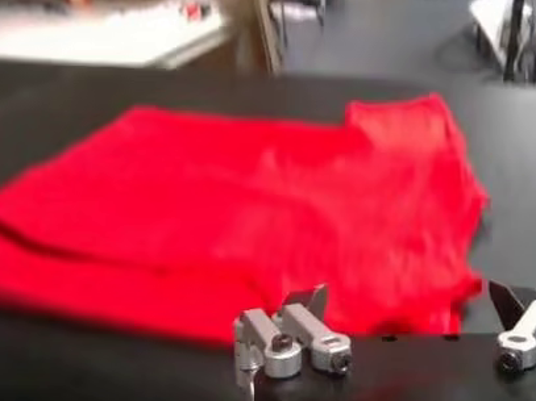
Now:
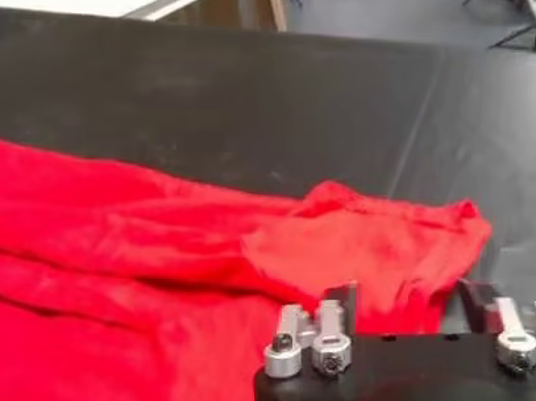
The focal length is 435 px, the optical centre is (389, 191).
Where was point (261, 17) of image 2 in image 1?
[259, 68]
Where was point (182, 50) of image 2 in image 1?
[208, 91]
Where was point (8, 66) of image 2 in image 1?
[54, 108]
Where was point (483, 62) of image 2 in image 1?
[467, 93]
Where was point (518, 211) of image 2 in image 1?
[508, 197]
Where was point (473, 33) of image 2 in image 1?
[445, 80]
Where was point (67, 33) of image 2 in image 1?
[100, 80]
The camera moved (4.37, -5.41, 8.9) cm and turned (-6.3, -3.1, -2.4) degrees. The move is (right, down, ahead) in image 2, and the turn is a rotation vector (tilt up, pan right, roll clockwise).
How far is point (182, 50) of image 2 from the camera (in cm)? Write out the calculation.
In image 1: (208, 91)
Lens distortion: small
Without the rotation = (208, 91) rotated by (6.3, 3.1, 2.4) degrees = (235, 35)
Shift in x = 235 - 182 = 53 px
Pixels from centre = 235 - 389 = -154 px
Depth = (focal length × move right - pixels from centre × move ahead) / shift = (435 × 4.37 - (-154) × 8.9) / 53 = (1900.95 - (-1370.6)) / 53 = 3271.55 / 53 = 61.7 cm
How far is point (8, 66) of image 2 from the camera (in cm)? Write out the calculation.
In image 1: (54, 108)
Lens distortion: small
Without the rotation = (54, 108) rotated by (6.3, 3.1, 2.4) degrees = (86, 48)
Shift in x = 86 - 8 = 78 px
Pixels from centre = 86 - 389 = -303 px
Depth = (focal length × move right - pixels from centre × move ahead) / shift = (435 × 4.37 - (-303) × 8.9) / 78 = (1900.95 - (-2696.7)) / 78 = 4597.65 / 78 = 58.9 cm
